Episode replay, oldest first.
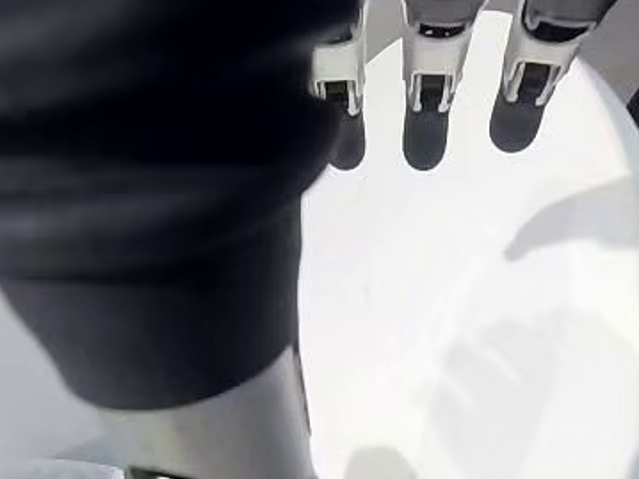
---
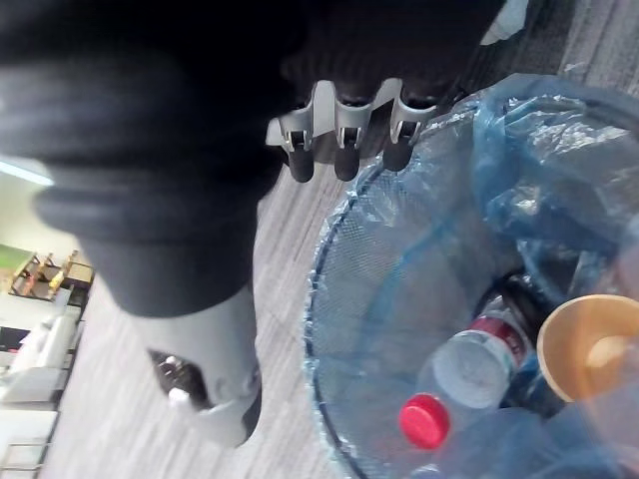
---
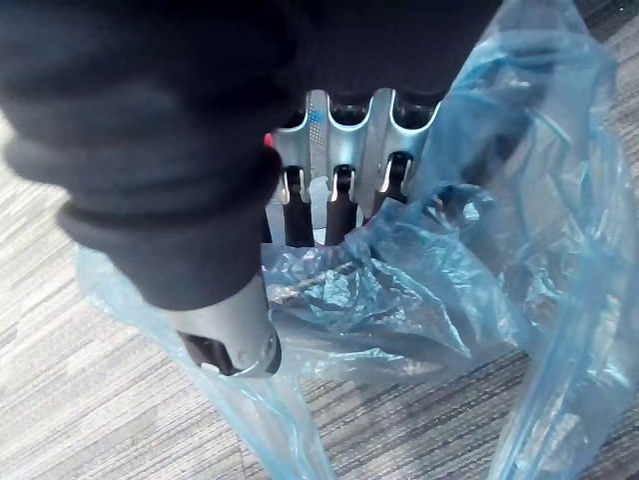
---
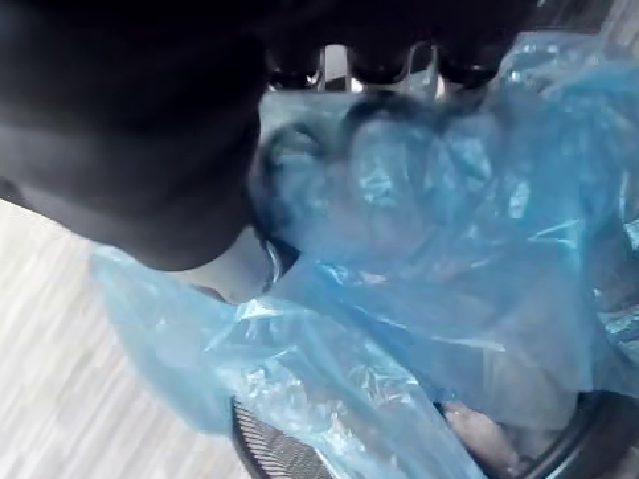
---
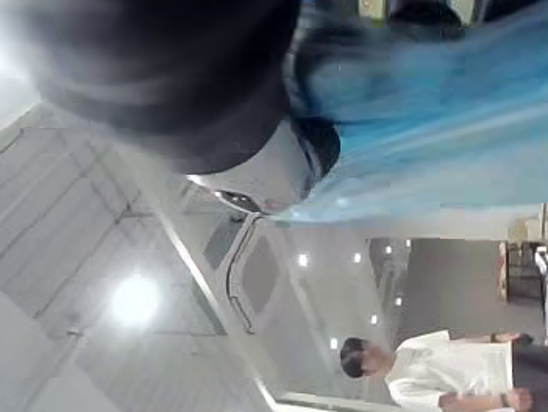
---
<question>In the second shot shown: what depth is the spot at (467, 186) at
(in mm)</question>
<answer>228 mm</answer>
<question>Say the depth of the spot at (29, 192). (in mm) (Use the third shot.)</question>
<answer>1142 mm</answer>
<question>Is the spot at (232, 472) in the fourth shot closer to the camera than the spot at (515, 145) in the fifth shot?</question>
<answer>no</answer>
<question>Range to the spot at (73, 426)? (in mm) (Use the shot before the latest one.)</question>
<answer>1004 mm</answer>
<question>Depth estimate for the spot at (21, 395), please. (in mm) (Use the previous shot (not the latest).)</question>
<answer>1333 mm</answer>
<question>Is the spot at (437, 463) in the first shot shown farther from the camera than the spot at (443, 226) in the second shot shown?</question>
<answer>no</answer>
